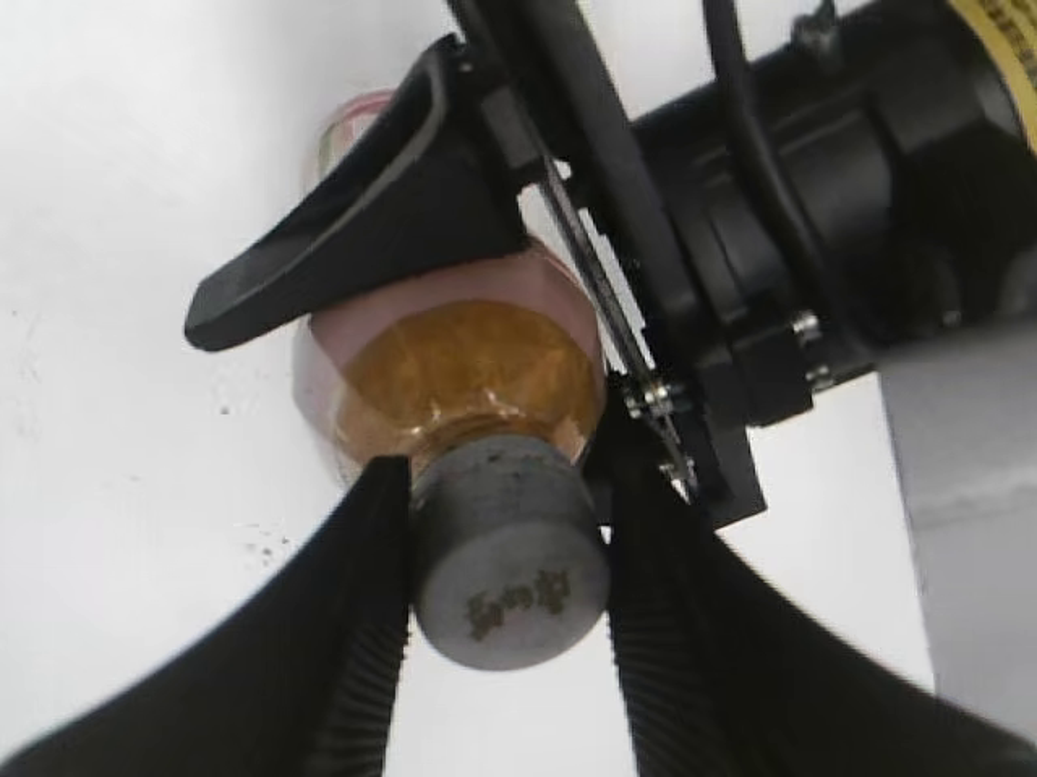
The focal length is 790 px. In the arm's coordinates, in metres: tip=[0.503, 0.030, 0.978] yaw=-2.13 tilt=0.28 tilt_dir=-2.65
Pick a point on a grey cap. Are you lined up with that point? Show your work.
Grey cap: pixel (509, 549)
Going straight down, the gripper lands at: (514, 524)
Error right in the image ≈ -0.004 m
Error up in the image ≈ 0.010 m (measured in the arm's xy plane; from this camera angle, the point appears below the landing spot)
Image right, in the arm's axes = (cos(yaw), sin(yaw)) = (cos(-2.13), sin(-2.13)) = (-0.531, -0.848)
Image up, in the arm's axes = (-sin(yaw), cos(yaw)) = (0.848, -0.531)
Move = error right * image right + error up * image up = -0.004 * (-0.531, -0.848) + 0.010 * (0.848, -0.531) = (0.011, -0.002) m
New position = tip + move = (0.503, 0.030) + (0.011, -0.002) = (0.514, 0.028) m
Length of the move = sqrt(0.011^2 + (-0.002)^2) = 0.011 m
Lined up (within 0.02 m)? 0.011 < 0.02, so yes
